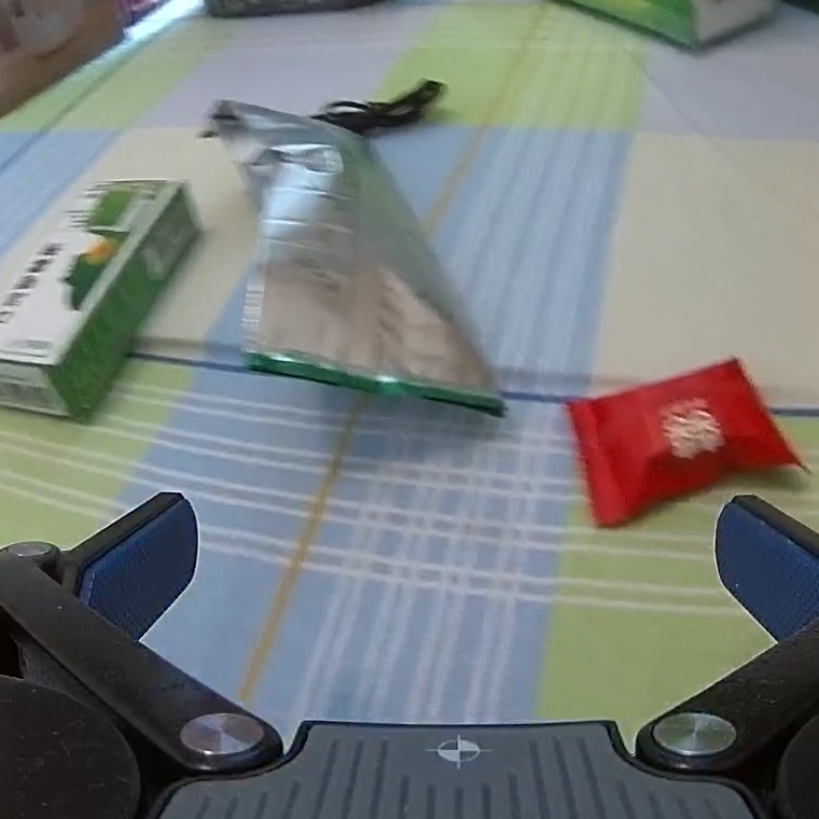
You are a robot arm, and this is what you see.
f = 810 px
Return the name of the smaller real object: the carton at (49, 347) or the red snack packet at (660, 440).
The red snack packet.

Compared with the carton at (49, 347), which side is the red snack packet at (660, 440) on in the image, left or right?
Right.

